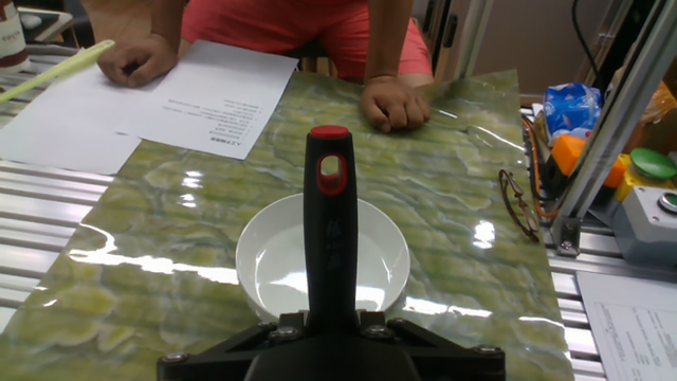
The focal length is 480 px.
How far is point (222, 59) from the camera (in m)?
0.92
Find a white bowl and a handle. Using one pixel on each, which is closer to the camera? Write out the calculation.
White bowl: at (269, 253), depth: about 55.0 cm
Handle: at (330, 189), depth: about 16.6 cm
Depths: 16.6 < 55.0
Closer: handle
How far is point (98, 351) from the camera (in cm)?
49.1
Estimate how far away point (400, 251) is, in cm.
52.5
